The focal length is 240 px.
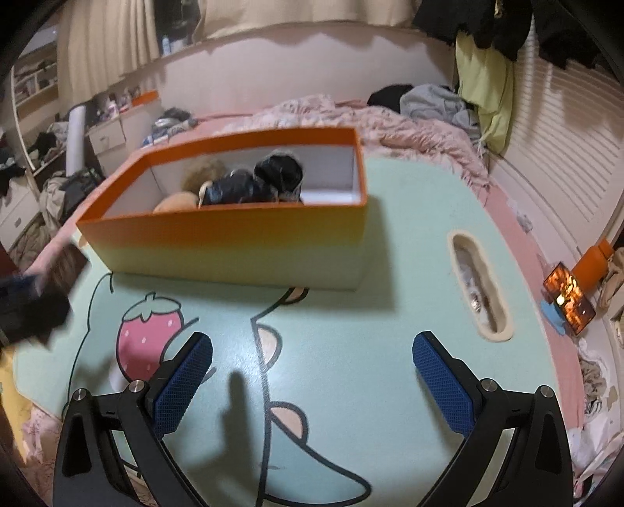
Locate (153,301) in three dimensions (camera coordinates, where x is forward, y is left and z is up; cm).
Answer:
(16.0, 12.6, -2.9)

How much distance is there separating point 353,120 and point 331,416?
103.7 centimetres

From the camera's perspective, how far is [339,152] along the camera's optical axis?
21.0 cm

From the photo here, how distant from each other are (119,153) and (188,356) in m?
1.663

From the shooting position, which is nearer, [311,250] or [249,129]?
[311,250]

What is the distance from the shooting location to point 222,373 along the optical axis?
0.408 feet

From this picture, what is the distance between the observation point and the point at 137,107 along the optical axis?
95.0 cm

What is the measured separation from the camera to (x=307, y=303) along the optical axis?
0.154 meters

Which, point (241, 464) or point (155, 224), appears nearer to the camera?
point (241, 464)

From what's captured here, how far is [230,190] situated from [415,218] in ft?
0.524

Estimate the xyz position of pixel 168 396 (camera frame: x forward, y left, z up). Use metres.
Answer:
(0.063, 0.050, -0.045)

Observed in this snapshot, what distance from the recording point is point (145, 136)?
3.622 ft

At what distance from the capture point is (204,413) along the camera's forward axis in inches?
4.22

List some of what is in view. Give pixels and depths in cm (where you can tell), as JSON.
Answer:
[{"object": "orange bottle", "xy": [592, 261]}, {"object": "pack", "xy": [70, 261]}, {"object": "orange box", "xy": [233, 242], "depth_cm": 13.2}, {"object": "lit phone", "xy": [569, 300]}]

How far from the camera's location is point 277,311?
15.1cm

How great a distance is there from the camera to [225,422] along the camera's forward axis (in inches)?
4.13

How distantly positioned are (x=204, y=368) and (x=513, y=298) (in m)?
0.216

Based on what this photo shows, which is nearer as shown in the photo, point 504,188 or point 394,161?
point 394,161
